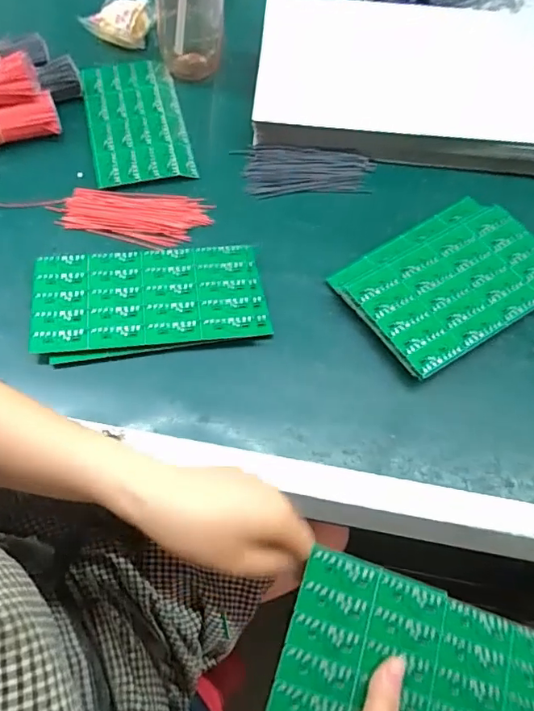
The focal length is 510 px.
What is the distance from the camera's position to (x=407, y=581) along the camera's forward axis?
13.44 inches

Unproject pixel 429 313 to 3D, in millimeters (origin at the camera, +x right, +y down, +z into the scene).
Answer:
(139, -36, 458)

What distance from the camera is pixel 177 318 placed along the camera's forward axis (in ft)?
1.447

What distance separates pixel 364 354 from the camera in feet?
1.504

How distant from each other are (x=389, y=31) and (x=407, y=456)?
0.558 metres

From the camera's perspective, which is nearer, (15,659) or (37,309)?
(15,659)

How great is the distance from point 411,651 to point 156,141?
0.520 metres

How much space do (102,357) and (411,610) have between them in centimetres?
29.9

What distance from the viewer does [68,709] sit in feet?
0.765

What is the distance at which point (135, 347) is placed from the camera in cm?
42.5

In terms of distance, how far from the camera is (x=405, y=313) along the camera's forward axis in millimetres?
457

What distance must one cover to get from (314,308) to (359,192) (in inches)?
6.18

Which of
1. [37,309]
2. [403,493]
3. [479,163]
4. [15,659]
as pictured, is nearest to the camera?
[15,659]

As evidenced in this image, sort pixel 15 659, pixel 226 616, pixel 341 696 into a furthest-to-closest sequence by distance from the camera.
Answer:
pixel 226 616
pixel 341 696
pixel 15 659

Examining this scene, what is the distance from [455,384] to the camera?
0.459m

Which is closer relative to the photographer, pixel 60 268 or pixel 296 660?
pixel 296 660

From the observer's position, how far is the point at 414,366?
43.3cm

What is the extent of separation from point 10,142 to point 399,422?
1.601 feet

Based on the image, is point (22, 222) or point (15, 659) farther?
point (22, 222)

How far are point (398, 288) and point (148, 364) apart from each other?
0.231 m

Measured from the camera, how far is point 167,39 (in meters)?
0.614

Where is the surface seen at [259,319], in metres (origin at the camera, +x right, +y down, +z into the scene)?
(-0.008, -0.031, 0.454)

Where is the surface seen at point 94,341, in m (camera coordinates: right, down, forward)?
(-0.147, -0.012, 0.423)
